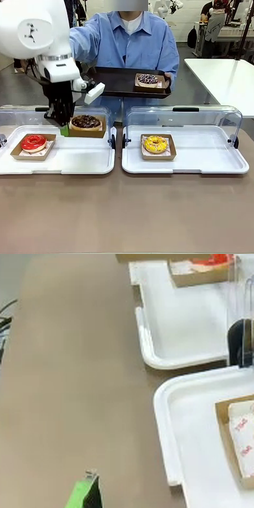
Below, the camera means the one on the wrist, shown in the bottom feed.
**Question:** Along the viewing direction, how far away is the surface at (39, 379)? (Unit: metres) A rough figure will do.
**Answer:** That's 0.76 m.

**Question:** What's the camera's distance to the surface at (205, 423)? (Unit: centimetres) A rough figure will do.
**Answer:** I'd estimate 60 cm.

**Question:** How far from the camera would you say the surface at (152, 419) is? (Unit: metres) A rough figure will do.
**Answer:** That's 0.64 m.

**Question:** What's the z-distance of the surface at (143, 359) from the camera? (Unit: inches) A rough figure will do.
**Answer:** 29 in, roughly.

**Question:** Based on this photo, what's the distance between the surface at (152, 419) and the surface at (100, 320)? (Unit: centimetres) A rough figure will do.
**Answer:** About 28 cm, straight-line.

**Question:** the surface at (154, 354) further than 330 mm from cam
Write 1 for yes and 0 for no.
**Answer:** 1

